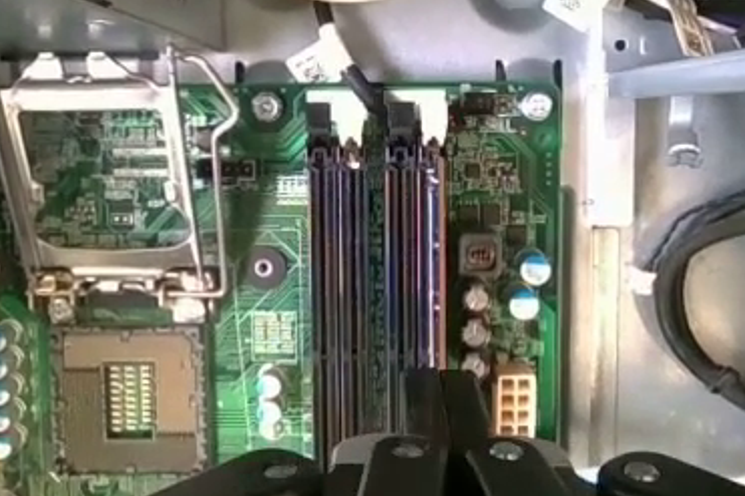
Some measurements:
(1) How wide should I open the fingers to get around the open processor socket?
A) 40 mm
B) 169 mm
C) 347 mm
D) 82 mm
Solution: A)
